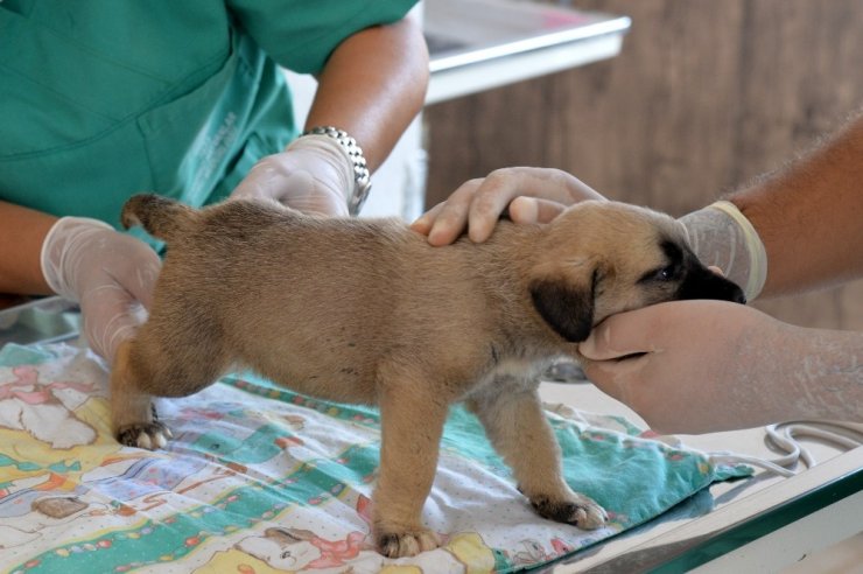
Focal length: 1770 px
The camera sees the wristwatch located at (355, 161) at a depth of 128.2 centimetres.
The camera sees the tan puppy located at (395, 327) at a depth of 101.7 centimetres.
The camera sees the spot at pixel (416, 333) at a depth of 101.0 centimetres.
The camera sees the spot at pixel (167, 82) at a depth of 130.4 centimetres.
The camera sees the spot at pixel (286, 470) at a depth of 109.3 centimetres.
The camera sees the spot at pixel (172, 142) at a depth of 133.0 centimetres.
